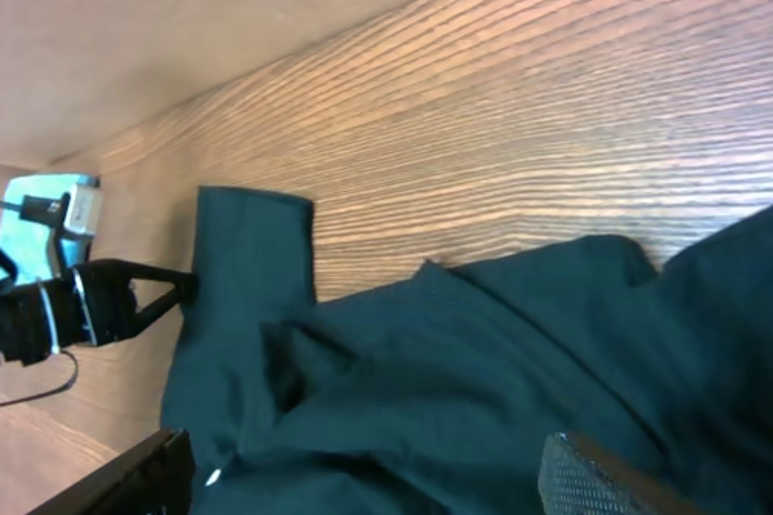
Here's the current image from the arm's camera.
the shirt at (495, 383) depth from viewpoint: 269 mm
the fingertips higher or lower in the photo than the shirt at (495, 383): lower
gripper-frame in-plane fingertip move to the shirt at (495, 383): right: 69 mm / down: 94 mm
